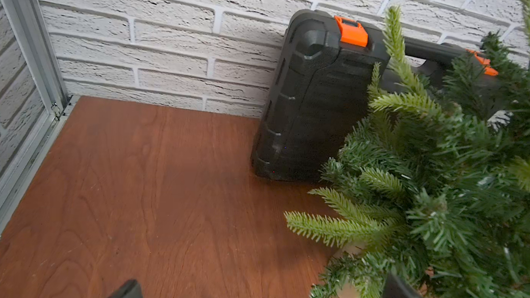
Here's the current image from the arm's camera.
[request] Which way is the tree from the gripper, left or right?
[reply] right
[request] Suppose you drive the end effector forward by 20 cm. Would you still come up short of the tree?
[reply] no
